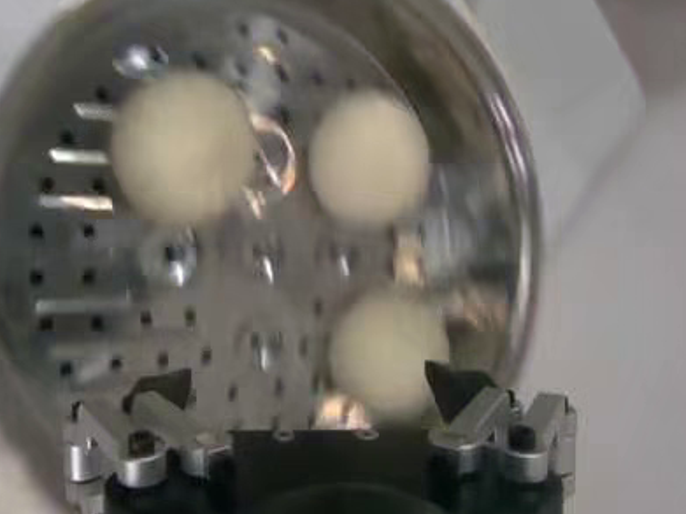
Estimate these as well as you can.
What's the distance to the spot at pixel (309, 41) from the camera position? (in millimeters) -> 340 mm
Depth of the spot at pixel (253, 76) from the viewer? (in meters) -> 0.323 m
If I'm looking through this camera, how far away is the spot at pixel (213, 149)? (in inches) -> 10.5 in
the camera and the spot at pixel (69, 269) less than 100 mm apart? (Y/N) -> N
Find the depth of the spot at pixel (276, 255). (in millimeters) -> 336 mm
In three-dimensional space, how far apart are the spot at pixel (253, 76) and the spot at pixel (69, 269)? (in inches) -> 5.8 in
